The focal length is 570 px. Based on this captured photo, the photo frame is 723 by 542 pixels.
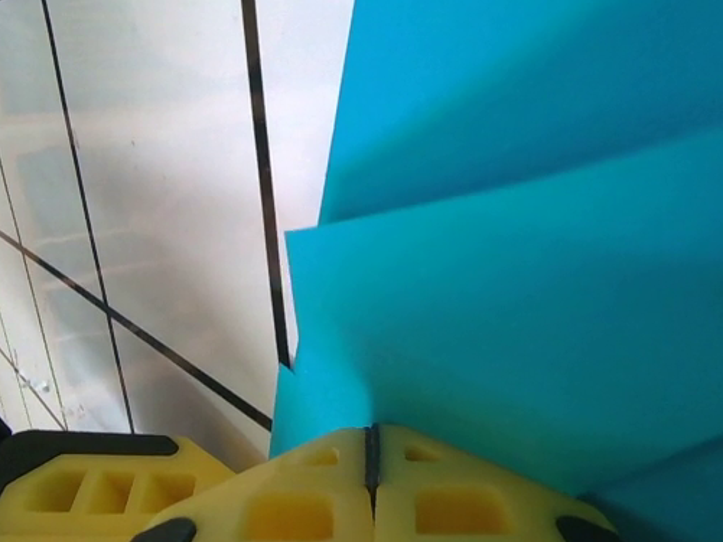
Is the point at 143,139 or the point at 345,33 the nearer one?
the point at 345,33

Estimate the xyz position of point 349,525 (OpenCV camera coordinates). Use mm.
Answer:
(-1, 28, 63)

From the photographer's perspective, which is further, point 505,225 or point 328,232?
point 328,232

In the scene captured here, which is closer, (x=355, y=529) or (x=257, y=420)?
(x=355, y=529)

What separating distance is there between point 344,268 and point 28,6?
145 millimetres

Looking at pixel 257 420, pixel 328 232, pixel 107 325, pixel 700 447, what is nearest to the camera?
pixel 700 447

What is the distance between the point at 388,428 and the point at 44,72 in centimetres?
15.4

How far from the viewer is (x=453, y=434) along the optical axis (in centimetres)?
8.1

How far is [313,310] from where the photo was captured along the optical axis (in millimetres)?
98

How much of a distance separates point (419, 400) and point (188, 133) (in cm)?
7.1

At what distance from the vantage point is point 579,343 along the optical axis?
6.3 cm

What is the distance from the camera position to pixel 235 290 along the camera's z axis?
119 millimetres

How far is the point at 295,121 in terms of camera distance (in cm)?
8.9

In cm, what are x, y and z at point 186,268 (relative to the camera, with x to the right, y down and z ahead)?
(-4.1, -0.1, 13.3)

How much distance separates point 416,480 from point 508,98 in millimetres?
47

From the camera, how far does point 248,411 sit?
13.1 centimetres

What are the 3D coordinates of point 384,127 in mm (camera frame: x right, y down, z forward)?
(3, -19, 74)

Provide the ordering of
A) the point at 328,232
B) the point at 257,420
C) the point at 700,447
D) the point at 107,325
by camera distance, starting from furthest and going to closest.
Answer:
the point at 107,325 → the point at 257,420 → the point at 328,232 → the point at 700,447

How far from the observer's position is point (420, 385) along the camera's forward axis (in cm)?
8.3

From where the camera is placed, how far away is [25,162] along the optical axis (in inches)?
8.33

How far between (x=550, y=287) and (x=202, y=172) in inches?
3.06

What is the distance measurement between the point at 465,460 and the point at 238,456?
8.1 cm

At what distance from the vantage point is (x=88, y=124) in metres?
0.154
